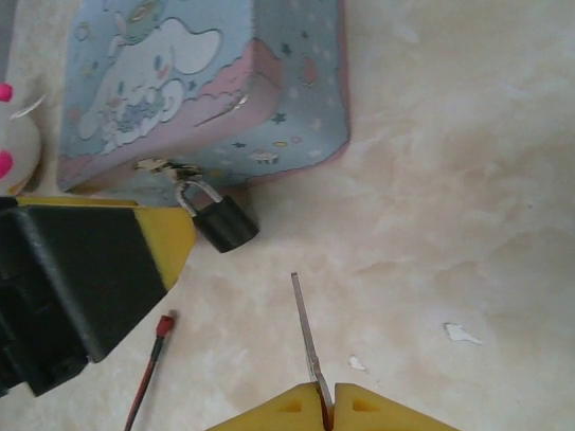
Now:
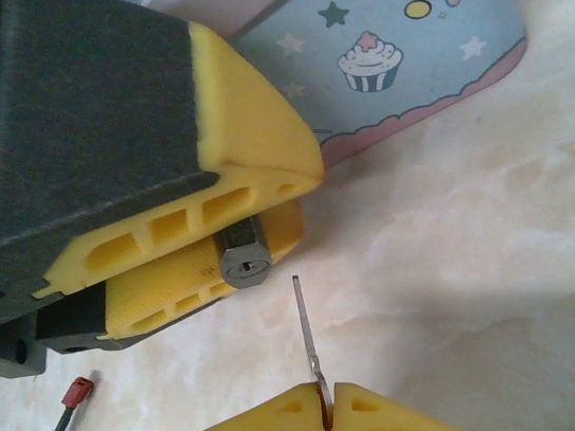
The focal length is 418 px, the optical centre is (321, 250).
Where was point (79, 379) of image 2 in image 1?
[164, 316]
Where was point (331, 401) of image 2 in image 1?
on the gripper
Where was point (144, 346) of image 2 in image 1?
[212, 290]
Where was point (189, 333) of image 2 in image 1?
[251, 278]
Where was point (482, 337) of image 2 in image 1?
[450, 272]
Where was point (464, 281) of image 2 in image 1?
[440, 241]
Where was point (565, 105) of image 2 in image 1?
[498, 133]
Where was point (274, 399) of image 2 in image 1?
on the gripper
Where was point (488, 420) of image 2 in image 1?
[454, 316]
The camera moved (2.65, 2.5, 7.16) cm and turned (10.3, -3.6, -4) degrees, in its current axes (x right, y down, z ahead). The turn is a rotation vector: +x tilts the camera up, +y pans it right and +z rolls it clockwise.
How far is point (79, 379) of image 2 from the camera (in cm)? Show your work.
In image 1: (164, 316)
Lens distortion: small
With the camera's turn undone = (164, 316) rotated by (-10.3, 3.6, 4) degrees = (180, 383)
Disparity in x = 180 - 79 = 101 px
Pixels from centre = 180 - 321 = -141 px
Depth = (focal length * move right - pixels from centre * move ahead) / disparity = (418 * 2.65 - (-141) * 7.16) / 101 = (1107.7 - (-1009.56)) / 101 = 2117.26 / 101 = 21.0 cm
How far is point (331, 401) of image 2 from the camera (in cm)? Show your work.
In image 1: it moves with the camera, so can't triangulate
Estimated depth ~ 8.1 cm
